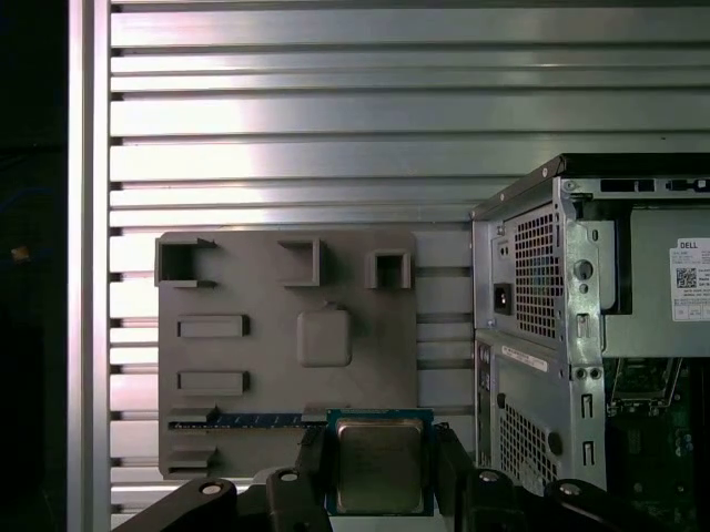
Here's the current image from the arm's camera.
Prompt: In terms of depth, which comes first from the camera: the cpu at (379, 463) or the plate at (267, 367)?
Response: The cpu.

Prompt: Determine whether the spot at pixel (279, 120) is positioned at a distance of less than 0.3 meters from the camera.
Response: No.

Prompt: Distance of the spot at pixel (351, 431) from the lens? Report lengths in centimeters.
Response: ~14.6 centimeters.

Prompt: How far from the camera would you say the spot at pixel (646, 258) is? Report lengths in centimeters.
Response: ~22.2 centimeters.

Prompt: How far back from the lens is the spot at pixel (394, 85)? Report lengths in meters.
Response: ~0.384 meters.

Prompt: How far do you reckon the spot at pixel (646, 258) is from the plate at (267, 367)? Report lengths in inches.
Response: ~11.0 inches.

